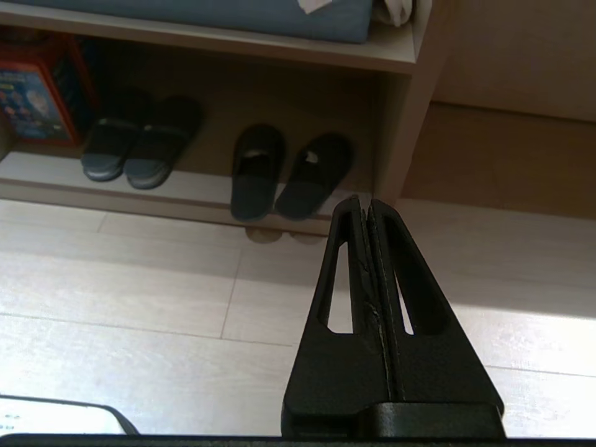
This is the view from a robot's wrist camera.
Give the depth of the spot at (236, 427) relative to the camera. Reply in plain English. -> Around 65.0 centimetres.
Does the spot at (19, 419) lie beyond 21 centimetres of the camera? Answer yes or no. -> yes
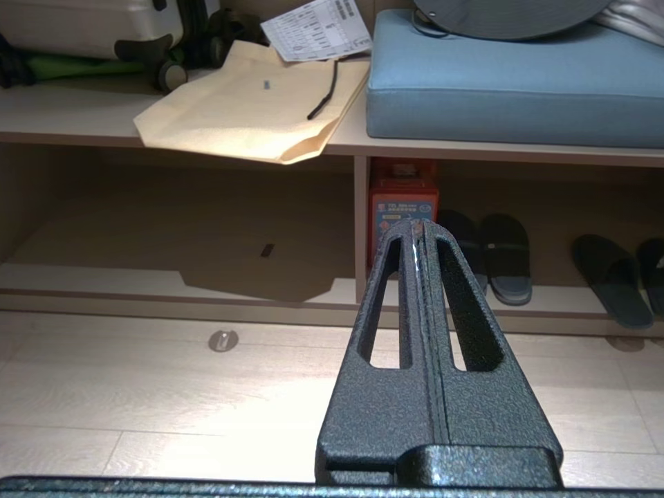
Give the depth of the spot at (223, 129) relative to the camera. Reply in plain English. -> Around 71.6 centimetres.
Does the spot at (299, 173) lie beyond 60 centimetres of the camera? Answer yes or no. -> yes
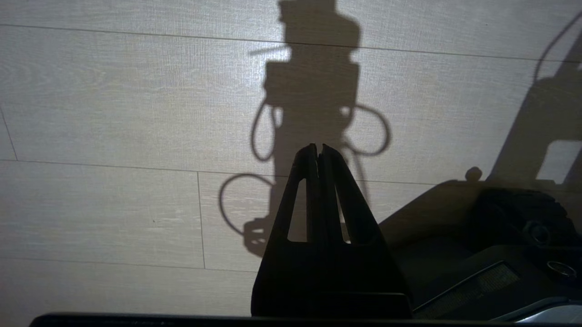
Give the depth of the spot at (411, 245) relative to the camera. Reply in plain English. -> Around 51.2 centimetres.
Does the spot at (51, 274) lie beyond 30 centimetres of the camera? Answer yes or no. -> yes
